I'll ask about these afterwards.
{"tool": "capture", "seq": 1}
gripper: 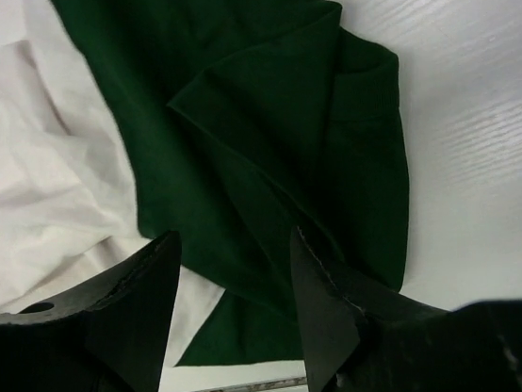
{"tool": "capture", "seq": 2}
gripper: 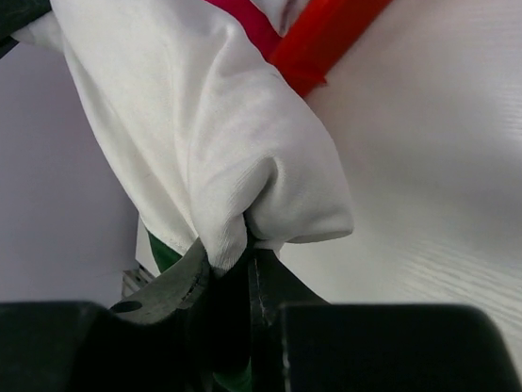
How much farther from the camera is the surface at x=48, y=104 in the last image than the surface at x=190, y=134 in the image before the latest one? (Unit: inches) 12.8in
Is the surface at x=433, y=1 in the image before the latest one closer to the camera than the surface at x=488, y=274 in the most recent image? yes
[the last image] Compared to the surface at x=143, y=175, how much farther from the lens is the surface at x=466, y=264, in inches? 3.6in
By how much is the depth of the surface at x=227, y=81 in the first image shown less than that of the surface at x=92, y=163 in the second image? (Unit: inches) 15.8in
